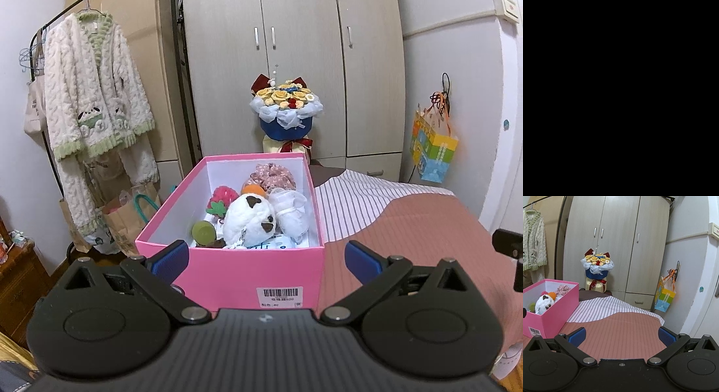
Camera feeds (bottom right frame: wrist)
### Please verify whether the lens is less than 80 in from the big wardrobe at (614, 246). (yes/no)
Yes

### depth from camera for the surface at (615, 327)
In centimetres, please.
41.0 cm

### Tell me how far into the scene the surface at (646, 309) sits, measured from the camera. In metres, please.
1.349 m

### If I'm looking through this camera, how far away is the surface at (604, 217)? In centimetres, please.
92.3 cm

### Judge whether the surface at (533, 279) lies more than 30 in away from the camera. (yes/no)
Yes

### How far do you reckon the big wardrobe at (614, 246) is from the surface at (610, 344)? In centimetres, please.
95.8 cm

